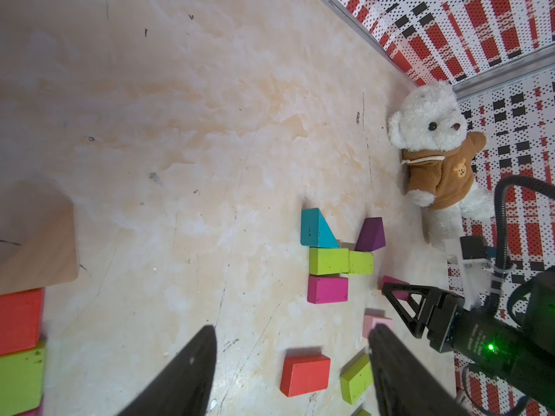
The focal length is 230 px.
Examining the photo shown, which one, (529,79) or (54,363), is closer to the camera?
(54,363)

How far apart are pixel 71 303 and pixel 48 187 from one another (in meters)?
0.070

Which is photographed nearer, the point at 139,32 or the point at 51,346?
the point at 51,346

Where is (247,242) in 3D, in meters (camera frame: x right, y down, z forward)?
(-0.029, 0.032, 0.238)

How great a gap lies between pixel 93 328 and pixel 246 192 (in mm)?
149

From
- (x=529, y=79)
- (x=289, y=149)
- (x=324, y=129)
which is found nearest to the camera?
(x=289, y=149)

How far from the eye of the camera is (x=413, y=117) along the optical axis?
405 millimetres

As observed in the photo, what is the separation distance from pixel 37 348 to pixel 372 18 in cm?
60.5

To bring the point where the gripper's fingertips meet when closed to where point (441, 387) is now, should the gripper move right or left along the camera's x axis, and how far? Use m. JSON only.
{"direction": "right", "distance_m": 0.038}

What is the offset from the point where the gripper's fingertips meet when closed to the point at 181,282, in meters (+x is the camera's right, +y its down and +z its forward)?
(-0.085, 0.008, 0.104)

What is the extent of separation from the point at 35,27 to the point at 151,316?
196mm

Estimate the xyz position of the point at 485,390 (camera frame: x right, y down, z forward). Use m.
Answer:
(0.506, 0.415, 0.539)

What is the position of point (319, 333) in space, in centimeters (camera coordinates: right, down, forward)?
(5.2, 14.4, 28.7)

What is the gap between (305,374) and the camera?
0.824 ft

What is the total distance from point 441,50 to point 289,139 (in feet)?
1.601

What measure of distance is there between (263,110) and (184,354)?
0.773 ft

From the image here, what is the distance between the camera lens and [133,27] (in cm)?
19.2

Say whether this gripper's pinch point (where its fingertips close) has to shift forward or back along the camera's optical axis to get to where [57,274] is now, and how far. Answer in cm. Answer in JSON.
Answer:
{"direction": "forward", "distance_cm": 4.0}

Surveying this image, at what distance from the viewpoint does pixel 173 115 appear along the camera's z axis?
0.205m

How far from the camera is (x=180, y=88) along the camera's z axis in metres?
0.210

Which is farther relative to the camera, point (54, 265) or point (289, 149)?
point (289, 149)

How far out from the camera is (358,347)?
0.332 metres

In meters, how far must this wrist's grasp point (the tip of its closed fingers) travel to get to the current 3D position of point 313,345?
0.217

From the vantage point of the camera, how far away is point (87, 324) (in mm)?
164

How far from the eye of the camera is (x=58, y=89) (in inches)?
6.44

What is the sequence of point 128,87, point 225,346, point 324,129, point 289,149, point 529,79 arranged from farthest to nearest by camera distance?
point 529,79, point 324,129, point 289,149, point 225,346, point 128,87

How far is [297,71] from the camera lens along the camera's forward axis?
299 mm
